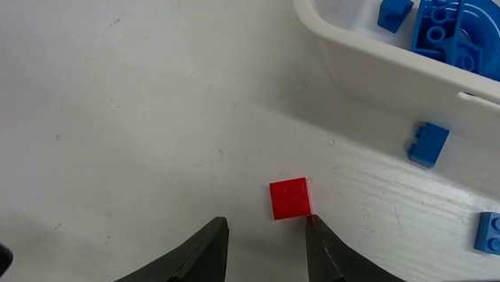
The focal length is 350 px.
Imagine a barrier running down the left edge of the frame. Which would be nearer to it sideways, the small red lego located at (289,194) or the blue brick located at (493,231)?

The small red lego.

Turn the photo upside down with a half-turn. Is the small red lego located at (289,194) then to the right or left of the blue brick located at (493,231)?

Right.

